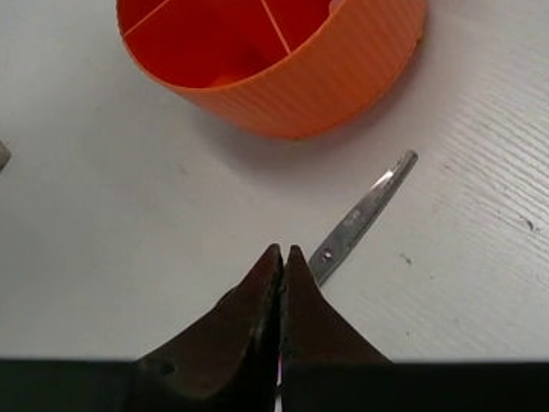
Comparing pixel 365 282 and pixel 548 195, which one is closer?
pixel 548 195

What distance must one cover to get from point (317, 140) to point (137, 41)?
112 millimetres

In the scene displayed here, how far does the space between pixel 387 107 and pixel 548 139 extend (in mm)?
87

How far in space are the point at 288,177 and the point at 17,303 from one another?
0.757 feet

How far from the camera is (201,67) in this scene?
33.3cm

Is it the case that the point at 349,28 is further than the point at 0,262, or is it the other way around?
the point at 0,262

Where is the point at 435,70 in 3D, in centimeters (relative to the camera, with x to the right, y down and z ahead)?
(8.7, -7.3, 31.6)

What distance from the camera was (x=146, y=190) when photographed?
402 mm

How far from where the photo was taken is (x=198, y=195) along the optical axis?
0.378 meters

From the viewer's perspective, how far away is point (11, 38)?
1.733 ft

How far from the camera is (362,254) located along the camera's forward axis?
31.3 centimetres

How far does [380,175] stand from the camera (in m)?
0.318

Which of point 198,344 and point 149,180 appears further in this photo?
point 149,180

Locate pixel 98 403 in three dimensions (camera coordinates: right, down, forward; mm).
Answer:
(-10, 11, 34)

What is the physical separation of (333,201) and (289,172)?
0.035 m

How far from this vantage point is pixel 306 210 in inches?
13.24

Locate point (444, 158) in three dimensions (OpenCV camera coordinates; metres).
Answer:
(0.088, -0.024, 0.302)

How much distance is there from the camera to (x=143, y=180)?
0.406m

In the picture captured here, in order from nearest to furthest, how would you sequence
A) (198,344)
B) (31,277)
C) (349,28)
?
(198,344), (349,28), (31,277)

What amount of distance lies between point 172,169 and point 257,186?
69 millimetres

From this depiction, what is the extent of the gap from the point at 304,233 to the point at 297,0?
126 mm

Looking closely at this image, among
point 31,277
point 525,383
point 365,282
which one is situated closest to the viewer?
point 525,383

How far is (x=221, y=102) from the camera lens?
27.6cm
